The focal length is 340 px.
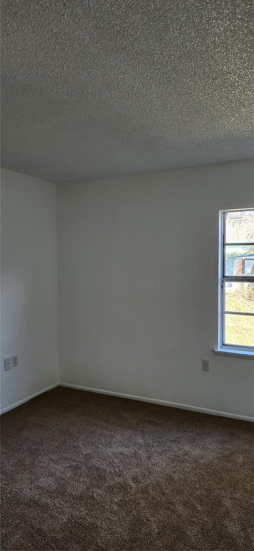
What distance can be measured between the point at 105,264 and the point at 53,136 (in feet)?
5.33

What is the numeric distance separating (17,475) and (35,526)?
0.52 metres

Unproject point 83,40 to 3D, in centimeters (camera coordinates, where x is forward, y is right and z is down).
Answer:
(139, -17, -95)

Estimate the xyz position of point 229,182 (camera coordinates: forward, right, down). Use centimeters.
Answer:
(318, 94, -85)

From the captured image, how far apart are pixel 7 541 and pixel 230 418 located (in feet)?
6.99

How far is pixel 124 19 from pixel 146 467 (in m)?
2.58

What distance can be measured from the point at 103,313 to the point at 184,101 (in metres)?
2.42

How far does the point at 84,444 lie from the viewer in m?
2.75

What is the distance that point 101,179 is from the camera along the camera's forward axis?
3.79 m

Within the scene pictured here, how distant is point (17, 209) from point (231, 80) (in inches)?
96.1

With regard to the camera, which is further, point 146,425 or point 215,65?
point 146,425

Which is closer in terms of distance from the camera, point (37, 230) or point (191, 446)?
point (191, 446)

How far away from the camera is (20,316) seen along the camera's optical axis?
140 inches

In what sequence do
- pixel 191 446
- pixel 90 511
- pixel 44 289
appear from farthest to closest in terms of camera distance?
1. pixel 44 289
2. pixel 191 446
3. pixel 90 511

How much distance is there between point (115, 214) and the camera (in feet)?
12.3

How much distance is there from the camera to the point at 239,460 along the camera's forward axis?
8.22 feet

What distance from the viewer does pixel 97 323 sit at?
12.7 ft

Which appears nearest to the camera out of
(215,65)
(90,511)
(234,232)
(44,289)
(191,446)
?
(215,65)

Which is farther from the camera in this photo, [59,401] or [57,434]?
[59,401]

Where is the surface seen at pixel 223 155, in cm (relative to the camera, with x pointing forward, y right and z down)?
(298, 83, -103)

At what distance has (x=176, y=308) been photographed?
3463mm

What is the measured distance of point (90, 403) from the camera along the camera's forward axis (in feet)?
11.7

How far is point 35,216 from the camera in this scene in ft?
12.3
